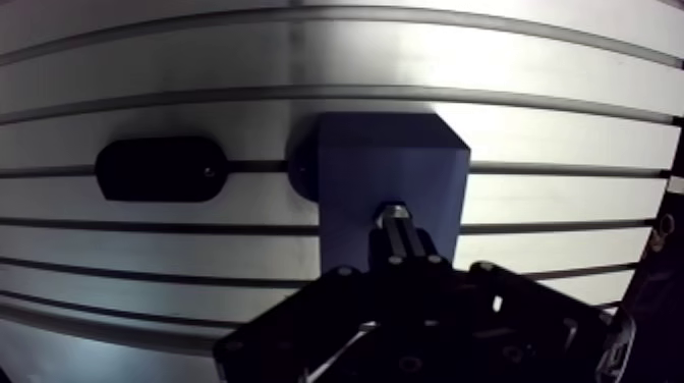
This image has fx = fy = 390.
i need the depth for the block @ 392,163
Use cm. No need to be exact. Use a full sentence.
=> The block @ 392,163 is at a depth of 18 cm.
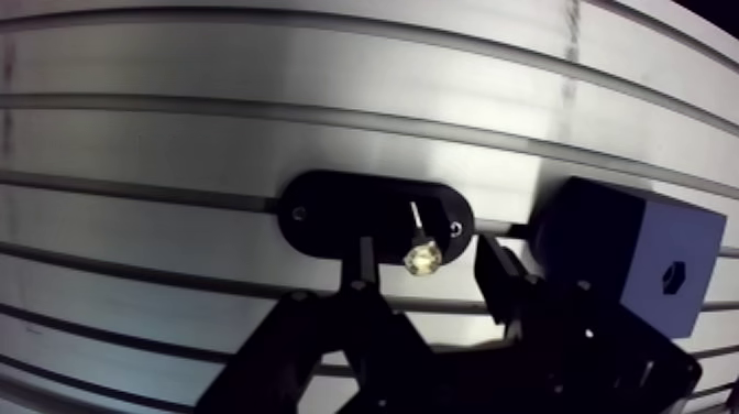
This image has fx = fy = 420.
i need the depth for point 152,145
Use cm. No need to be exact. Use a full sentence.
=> Point 152,145 is at a depth of 21 cm.
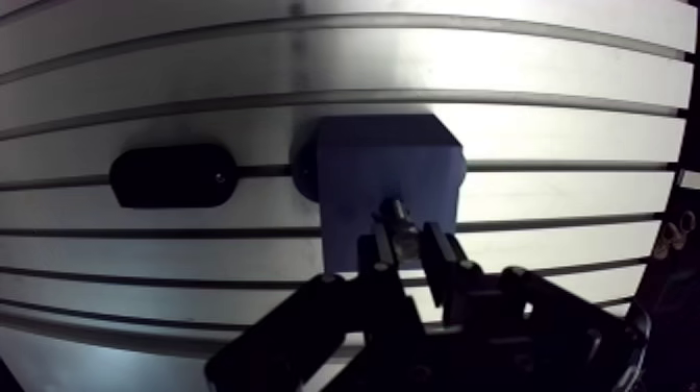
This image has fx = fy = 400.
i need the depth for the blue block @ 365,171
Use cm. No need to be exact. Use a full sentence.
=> The blue block @ 365,171 is at a depth of 20 cm.
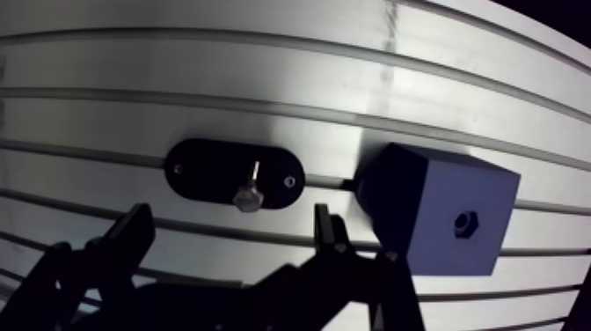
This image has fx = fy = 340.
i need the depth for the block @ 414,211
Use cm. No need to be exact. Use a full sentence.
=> The block @ 414,211 is at a depth of 19 cm.
